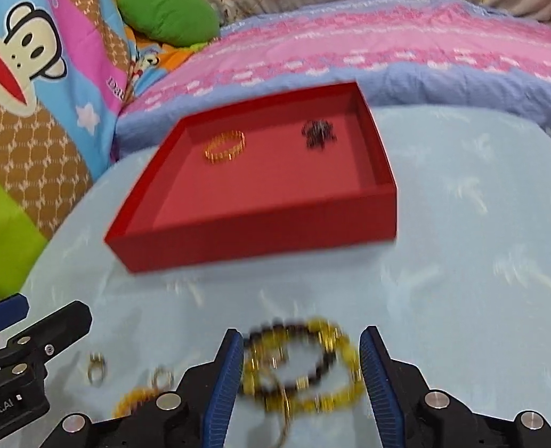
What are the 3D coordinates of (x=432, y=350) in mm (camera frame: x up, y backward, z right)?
(-74, -169, 93)

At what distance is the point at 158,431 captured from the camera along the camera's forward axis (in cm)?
6.2

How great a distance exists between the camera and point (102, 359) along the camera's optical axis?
22.4cm

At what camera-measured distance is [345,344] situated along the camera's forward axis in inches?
7.22

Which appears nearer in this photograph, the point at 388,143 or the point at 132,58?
the point at 388,143

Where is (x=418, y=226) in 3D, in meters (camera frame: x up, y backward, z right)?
(-0.001, -0.242, 0.112)

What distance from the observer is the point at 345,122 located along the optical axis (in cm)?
39.4

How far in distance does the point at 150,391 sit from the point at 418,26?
874mm

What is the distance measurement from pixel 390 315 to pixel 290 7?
1.19 m

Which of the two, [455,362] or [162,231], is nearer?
[455,362]

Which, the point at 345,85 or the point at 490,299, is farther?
the point at 345,85

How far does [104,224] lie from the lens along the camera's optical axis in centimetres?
37.6

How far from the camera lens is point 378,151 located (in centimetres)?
26.8

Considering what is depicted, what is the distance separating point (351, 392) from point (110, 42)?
80.7 cm

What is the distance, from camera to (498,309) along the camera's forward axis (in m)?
0.17

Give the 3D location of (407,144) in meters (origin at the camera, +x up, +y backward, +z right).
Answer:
(0.088, -0.329, 0.140)

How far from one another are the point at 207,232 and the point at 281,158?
159 mm

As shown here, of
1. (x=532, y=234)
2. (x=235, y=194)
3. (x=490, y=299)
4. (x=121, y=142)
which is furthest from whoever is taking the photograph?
(x=121, y=142)

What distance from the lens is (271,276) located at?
0.24m

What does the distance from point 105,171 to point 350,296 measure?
0.50 meters

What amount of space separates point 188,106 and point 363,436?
516 millimetres

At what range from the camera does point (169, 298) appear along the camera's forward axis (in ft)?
0.84

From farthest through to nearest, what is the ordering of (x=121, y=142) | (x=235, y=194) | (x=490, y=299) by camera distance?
(x=121, y=142)
(x=235, y=194)
(x=490, y=299)
